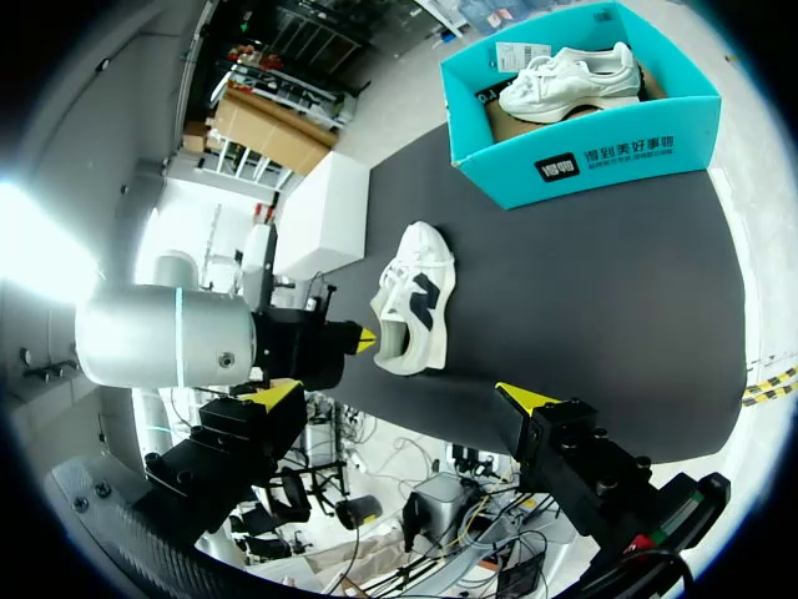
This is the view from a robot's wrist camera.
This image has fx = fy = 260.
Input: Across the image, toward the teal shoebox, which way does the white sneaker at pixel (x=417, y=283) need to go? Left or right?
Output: Right.
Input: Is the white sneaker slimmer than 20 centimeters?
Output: Yep.
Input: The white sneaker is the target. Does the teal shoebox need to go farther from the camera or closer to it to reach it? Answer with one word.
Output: Farther.
